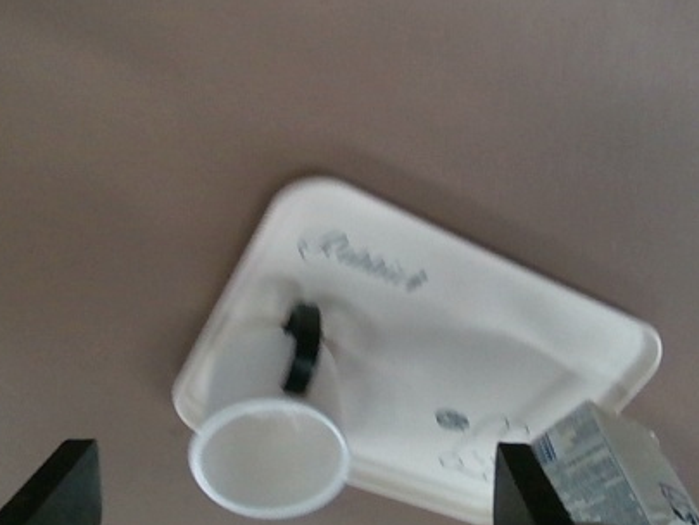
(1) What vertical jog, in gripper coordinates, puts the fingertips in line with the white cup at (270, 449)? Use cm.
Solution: 11.0 centimetres down.
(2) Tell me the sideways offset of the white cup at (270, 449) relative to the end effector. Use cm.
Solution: 3.5 centimetres to the left.
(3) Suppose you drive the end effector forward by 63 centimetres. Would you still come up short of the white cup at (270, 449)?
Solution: No.
